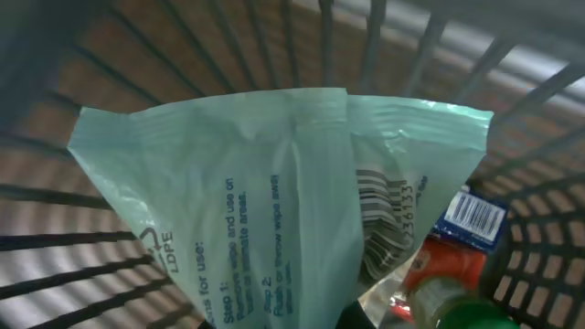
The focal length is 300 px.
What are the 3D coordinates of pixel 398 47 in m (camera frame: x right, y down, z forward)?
(0.076, -0.081, 0.205)

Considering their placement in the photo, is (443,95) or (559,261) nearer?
(443,95)

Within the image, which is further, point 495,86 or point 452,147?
point 495,86

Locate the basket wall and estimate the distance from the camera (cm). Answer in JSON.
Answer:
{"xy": [55, 238], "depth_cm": 21.9}

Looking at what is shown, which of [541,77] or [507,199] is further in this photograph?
[507,199]

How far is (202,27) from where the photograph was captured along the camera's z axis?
25.6cm

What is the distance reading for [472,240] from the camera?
0.868ft

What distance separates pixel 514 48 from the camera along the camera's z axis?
162mm

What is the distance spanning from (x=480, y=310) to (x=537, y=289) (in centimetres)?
6.9

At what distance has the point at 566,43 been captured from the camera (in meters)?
0.15

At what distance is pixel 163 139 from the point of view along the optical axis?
76 mm

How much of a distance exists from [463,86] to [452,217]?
125mm

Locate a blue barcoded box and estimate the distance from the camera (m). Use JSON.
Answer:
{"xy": [471, 215], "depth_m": 0.269}

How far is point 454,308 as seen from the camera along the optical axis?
0.24m

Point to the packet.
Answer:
(273, 183)

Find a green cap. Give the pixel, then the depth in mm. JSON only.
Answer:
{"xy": [471, 314], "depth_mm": 229}

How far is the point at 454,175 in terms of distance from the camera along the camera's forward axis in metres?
0.08

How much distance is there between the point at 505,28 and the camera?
155mm

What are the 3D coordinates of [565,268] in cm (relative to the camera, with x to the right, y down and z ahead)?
(22.6, 8.6, 24.2)

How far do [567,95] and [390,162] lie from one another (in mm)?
163

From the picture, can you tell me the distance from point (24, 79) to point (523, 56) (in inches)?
11.47
